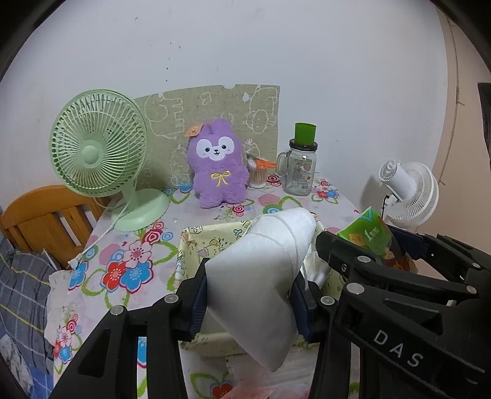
In a left-to-right mirrored copy of this picture, which half holds the green desk fan: left or right? Answer in JSON.
=> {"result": "right"}
Starting from the middle of the photo, should the arm slide right or left to avoid the green desk fan? Answer in JSON.
=> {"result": "right"}
If the camera's view of one object were obstructed by the other after lining them up, which would be doing the obstructing, the green lid or the green desk fan? Answer in JSON.
=> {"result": "the green desk fan"}
At the same range, which of the white soft cloth at column 251, row 277 or the purple plush would return more points to a depth camera? Answer in JSON.
=> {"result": "the purple plush"}
If your gaze crosses the photo side to side and lands on the purple plush later than the green lid, which edge is it heading toward, left or right? Answer in JSON.
=> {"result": "left"}
Suppose the picture is reflected across a vertical line. Would the green lid then sit to the left or right of the purple plush? Answer in JSON.
=> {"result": "left"}
